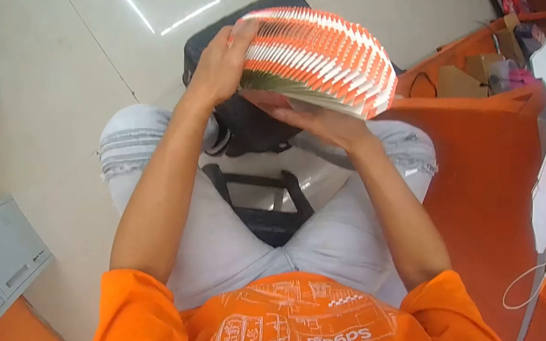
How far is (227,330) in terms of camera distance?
257 millimetres

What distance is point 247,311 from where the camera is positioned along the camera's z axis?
0.328m

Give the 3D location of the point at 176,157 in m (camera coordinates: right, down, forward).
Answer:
(-0.109, -0.016, 0.301)

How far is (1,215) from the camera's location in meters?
0.760

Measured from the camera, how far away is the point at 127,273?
250mm

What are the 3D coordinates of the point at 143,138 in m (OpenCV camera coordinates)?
(-0.166, -0.046, 0.332)

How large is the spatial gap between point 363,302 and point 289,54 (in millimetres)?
317

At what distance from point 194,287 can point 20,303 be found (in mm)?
1344

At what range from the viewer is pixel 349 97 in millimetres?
296

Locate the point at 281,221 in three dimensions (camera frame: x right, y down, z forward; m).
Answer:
(0.020, 0.111, 0.602)

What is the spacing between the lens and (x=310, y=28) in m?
0.282

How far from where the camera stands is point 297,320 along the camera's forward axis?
0.308m

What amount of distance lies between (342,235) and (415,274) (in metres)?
0.174

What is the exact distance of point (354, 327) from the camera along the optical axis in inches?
10.93

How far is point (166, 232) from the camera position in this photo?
298mm

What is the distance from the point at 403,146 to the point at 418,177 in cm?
6.4
